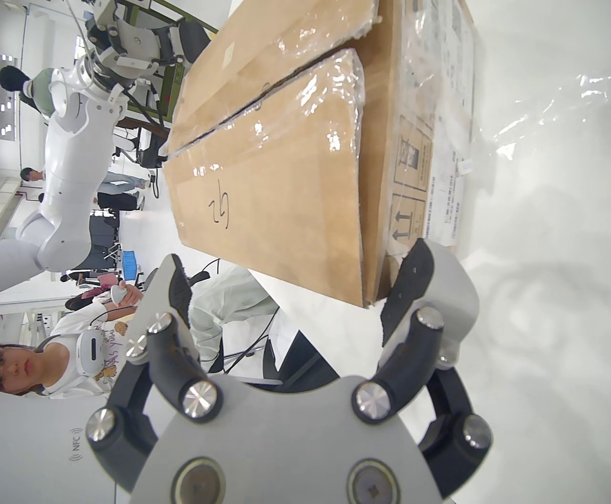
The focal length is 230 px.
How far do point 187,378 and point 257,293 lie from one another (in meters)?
0.80

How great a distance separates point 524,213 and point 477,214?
3.5 centimetres

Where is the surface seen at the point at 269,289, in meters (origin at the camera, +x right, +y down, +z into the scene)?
(-0.055, 0.094, 0.457)

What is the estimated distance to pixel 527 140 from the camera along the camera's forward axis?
0.17 m

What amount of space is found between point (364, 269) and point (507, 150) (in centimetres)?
19.7

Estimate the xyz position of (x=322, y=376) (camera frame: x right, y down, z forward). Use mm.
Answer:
(80, 406, 681)

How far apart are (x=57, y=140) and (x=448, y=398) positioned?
1.874 ft

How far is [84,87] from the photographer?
301 mm

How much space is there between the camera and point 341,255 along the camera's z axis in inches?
4.29

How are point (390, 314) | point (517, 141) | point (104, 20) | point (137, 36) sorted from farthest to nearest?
point (137, 36) → point (104, 20) → point (517, 141) → point (390, 314)

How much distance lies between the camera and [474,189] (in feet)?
0.67

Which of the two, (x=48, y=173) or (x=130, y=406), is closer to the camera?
(x=130, y=406)

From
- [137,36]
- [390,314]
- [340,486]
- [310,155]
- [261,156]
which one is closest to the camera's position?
[340,486]

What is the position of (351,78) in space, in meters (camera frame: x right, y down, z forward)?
(0.025, -0.073, 0.097)

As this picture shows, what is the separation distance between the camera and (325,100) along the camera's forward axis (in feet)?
0.33

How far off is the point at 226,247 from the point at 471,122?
25.4 cm

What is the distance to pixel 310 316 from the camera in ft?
1.24

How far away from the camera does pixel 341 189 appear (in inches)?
4.12

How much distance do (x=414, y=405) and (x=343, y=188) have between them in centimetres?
29.2

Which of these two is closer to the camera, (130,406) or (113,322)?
(130,406)

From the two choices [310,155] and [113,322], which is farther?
[113,322]

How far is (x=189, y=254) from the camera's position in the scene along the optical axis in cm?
241.9

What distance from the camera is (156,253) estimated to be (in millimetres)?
3309
